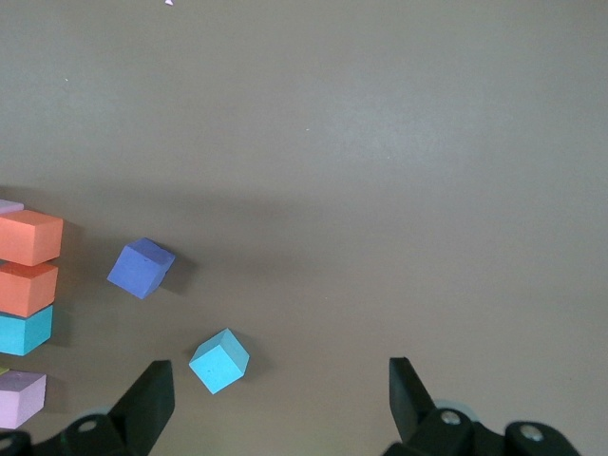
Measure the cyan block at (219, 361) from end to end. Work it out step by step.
True span ≈ 7.6 cm
Opposite edges: (199, 377), (241, 345)
Span in the image = √((241 − 199)² + (377 − 345)²) = 53 px
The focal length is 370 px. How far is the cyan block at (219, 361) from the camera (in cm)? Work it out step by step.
Depth = focal length × true span / span in the image = 370 × 7.6 / 53 = 53.1 cm
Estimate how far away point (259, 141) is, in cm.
53.7
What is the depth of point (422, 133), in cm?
52.7
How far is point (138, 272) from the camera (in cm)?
51.8
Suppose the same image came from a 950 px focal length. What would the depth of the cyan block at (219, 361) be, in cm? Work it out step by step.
Depth = focal length × true span / span in the image = 950 × 7.6 / 53 = 136.2 cm
